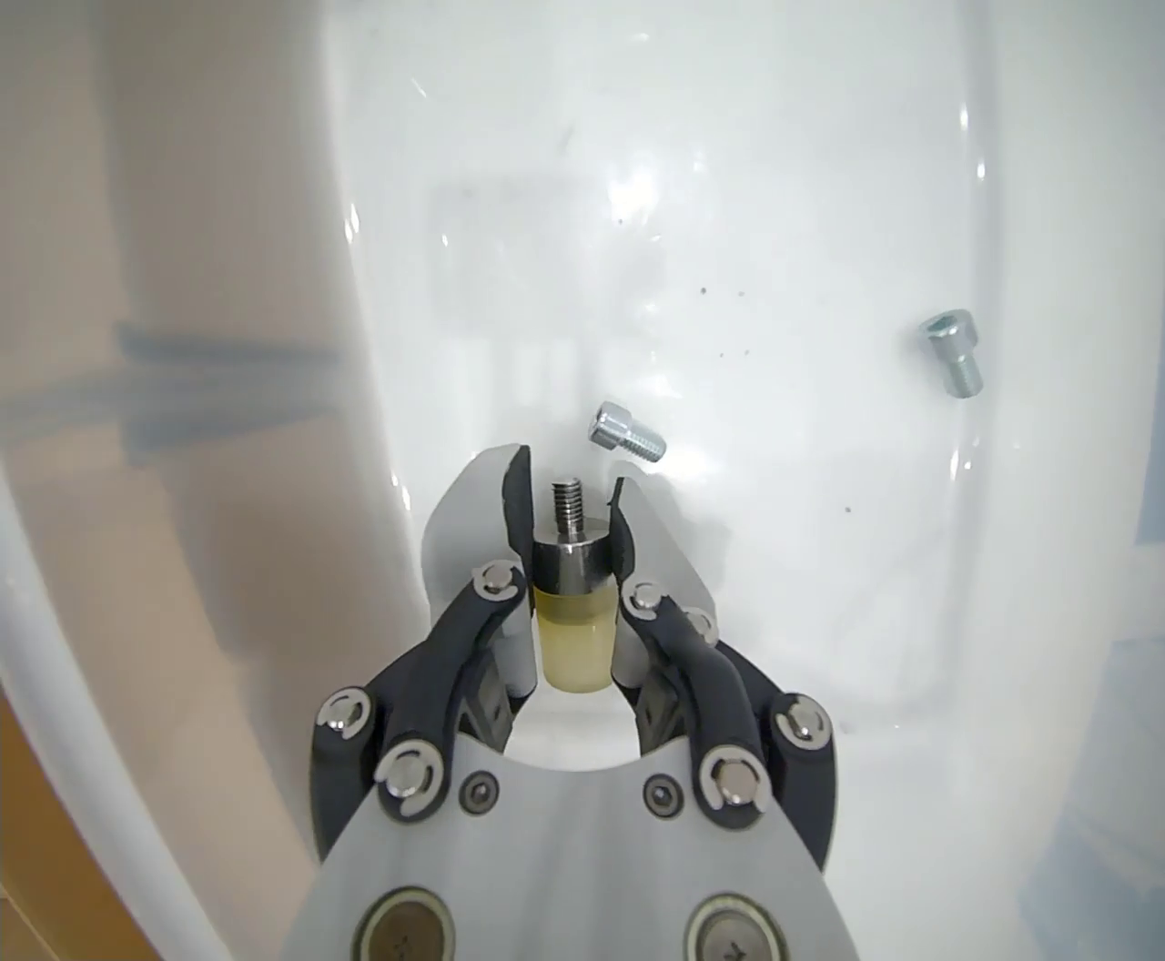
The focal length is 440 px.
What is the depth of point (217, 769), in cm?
8.0
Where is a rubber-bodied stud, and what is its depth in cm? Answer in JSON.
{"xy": [567, 593], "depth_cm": 11.6}
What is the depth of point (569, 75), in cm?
10.9
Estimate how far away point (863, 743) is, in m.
0.14
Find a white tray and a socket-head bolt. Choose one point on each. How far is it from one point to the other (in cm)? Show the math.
White tray: pixel (819, 184), depth: about 10.8 cm
Socket-head bolt: pixel (626, 432), depth: about 12.8 cm
Difference in the image plane: about 7.8 cm
Depth difference = 12.8 - 10.8 = 2.0 cm
Total distance = sqrt(difference in the image plane^2 + depth difference^2) = sqrt(7.8^2 + 2.0^2) = 8.1 cm
